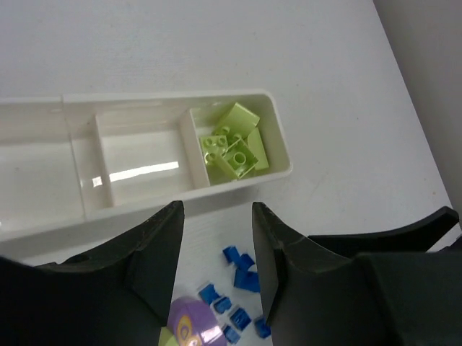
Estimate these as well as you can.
- Is the white tray @ (85, 158) most distant from the left or right edge of the photo?
- right
- Counting pixel rows from the top of the image, which of the yellow-green block @ (254, 140) or the blue brick @ (240, 318) has the higher row index?
- the blue brick
- Does the part of the white tray @ (85, 158) fall inside the left half of the frame?
- yes
